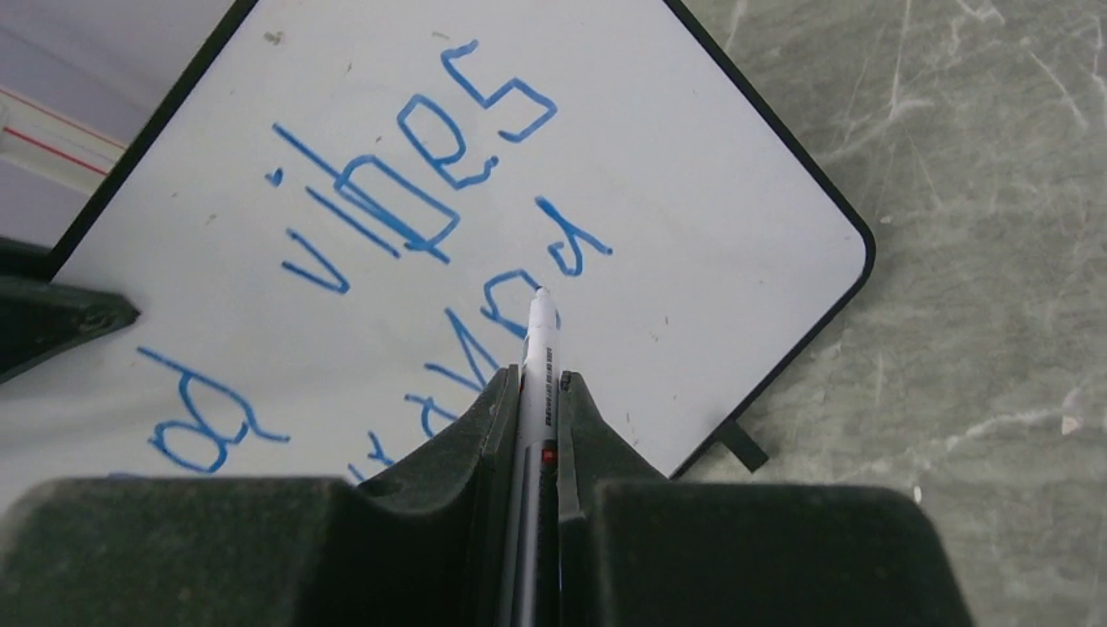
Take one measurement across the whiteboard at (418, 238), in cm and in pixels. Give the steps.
Real span: about 36.3 cm
Edges: (61, 255), (858, 219)
Span in the image = sqrt((858 - 61)^2 + (255 - 219)^2) = 798 px
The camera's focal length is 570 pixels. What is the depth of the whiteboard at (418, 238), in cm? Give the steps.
Depth = focal length * real span / span in the image = 570 * 36.3 / 798 = 25.9 cm
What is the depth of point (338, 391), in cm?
27.4
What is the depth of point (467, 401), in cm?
28.2
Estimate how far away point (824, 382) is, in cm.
31.9
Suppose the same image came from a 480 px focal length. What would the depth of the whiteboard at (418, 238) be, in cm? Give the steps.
Depth = focal length * real span / span in the image = 480 * 36.3 / 798 = 21.8 cm
